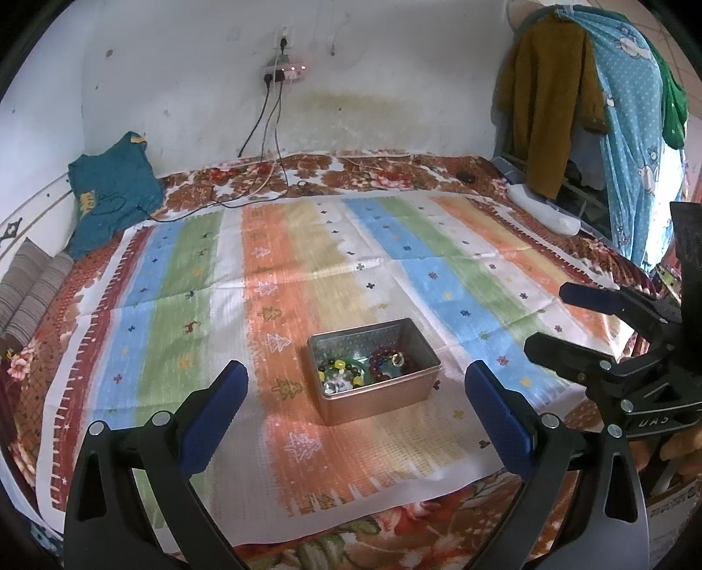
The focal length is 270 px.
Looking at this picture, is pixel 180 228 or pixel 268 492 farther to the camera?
pixel 180 228

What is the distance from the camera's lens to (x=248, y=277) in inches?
19.45

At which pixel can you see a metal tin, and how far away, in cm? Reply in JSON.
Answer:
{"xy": [377, 397], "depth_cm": 28.2}

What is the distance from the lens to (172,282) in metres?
0.463

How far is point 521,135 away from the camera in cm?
100.6

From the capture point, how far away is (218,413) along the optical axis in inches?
3.17

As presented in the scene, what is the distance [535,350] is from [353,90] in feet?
3.967

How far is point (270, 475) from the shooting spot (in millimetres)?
221

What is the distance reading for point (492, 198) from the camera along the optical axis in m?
1.065

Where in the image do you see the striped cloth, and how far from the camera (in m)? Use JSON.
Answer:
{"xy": [281, 272], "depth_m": 0.517}

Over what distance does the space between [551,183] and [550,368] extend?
1.203 m

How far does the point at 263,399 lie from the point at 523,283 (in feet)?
1.978

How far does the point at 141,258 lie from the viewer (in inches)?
20.47

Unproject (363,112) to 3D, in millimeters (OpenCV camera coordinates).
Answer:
(34, -784, 1012)

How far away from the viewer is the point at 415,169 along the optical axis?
1.077 metres

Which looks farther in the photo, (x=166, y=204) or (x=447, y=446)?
(x=166, y=204)

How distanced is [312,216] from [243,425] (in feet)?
1.923

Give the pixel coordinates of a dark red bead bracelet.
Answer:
[386,362]

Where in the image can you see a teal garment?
(110, 193)

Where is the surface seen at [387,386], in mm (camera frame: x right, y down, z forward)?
(34, 104, 275)

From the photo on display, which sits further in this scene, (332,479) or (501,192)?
(501,192)
